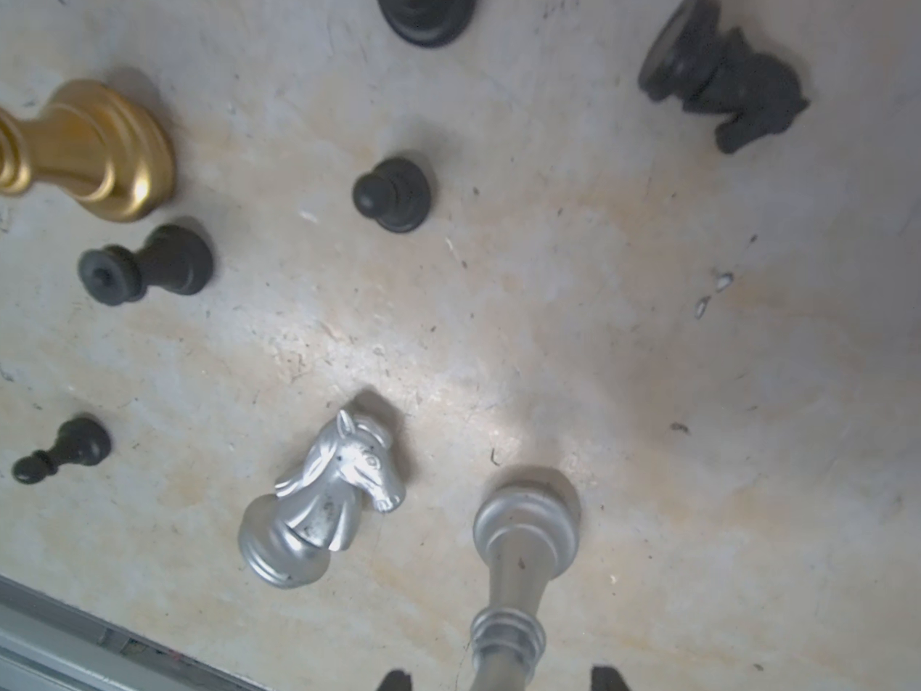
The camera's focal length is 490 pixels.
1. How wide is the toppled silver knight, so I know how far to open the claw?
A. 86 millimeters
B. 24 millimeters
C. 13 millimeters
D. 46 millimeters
B.
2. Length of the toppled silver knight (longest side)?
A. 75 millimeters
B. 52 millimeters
B.
